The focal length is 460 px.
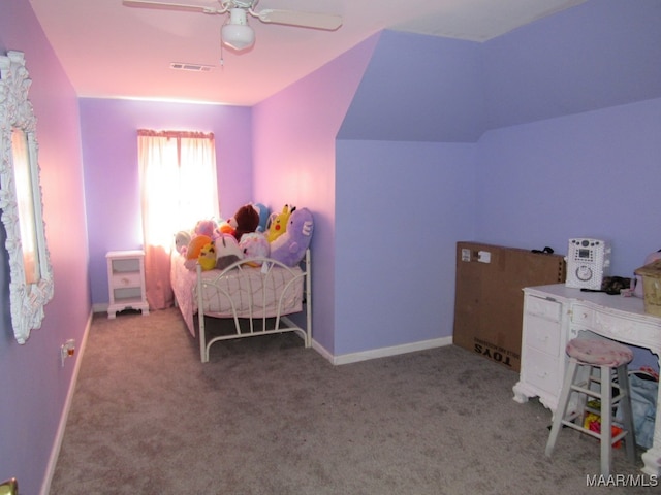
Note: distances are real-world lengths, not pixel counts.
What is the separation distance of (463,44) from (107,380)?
3.25m

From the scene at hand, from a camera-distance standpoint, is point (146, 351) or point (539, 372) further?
point (146, 351)

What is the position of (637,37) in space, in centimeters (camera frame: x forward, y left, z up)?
(223, -149, 102)

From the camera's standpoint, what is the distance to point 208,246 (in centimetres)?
388

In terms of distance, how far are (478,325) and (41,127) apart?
321 centimetres

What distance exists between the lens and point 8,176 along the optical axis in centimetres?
152

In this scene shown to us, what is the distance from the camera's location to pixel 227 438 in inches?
98.0

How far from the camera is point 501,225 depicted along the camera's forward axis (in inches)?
142

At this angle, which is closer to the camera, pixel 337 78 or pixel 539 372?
pixel 539 372

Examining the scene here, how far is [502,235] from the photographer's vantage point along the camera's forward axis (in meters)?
3.59

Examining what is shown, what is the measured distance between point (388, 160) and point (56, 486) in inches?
110

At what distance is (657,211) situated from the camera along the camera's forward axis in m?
2.53

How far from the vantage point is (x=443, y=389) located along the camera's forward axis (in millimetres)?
3059

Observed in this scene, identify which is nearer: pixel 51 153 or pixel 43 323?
pixel 43 323

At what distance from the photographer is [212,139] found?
5.18 metres

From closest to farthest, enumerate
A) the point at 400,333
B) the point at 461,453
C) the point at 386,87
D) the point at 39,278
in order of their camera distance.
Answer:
1. the point at 39,278
2. the point at 461,453
3. the point at 386,87
4. the point at 400,333

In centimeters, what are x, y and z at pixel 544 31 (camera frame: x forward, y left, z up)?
(251, -117, 118)

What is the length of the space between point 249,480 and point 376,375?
133 centimetres

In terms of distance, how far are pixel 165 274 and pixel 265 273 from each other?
1.91 m

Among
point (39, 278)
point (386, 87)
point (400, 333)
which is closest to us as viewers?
point (39, 278)

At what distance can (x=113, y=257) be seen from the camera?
4.70 m

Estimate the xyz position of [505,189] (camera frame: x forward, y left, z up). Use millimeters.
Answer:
(3541, -1345, 448)

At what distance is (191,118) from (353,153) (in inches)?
101
